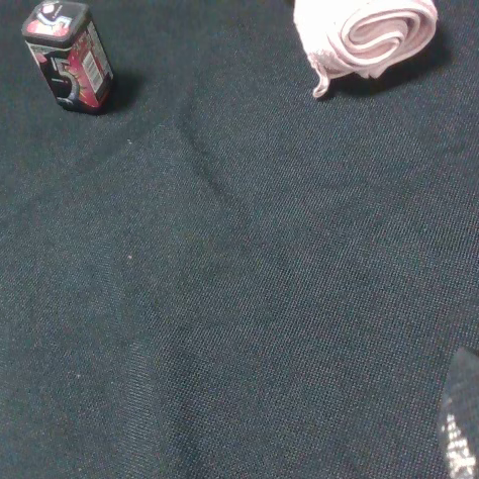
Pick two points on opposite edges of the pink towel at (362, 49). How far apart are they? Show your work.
Real size ≈ 8.5 cm
Opposite edges: (304, 49), (420, 49)
Size in pixels = 420 − 304 = 116 px
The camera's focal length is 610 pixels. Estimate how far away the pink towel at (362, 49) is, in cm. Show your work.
Distance from the camera = focal length × real size ÷ size in pixels = 610 × 8.5 ÷ 116 = 44.7 cm
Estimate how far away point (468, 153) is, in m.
0.42
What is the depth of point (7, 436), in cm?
37.5
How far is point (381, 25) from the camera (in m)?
0.42
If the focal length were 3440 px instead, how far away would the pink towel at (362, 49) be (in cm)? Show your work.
Distance from the camera = focal length × real size ÷ size in pixels = 3440 × 8.5 ÷ 116 = 252.1 cm
